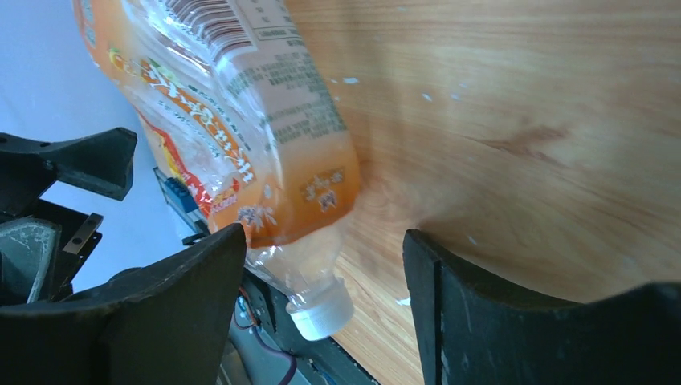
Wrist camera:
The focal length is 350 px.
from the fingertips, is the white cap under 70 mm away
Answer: Yes.
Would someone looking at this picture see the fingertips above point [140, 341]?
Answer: Yes.
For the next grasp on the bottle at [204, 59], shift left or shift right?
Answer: Left.
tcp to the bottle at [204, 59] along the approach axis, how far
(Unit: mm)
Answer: Approximately 32 mm.
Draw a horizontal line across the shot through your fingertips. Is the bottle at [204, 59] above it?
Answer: Yes.
